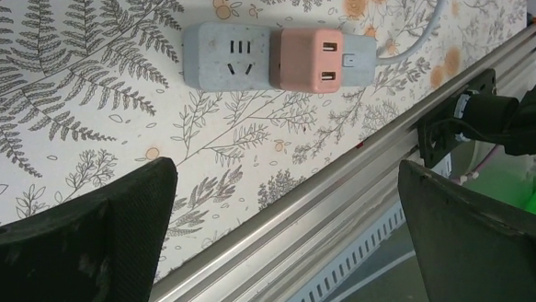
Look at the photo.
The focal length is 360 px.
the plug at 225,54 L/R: Left.
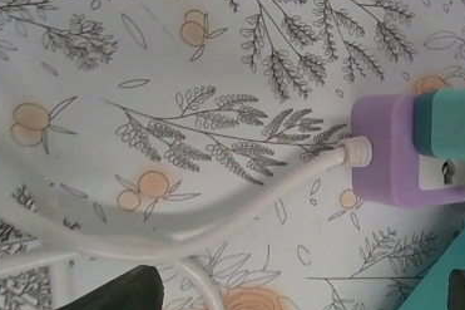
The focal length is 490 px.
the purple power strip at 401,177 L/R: Right.
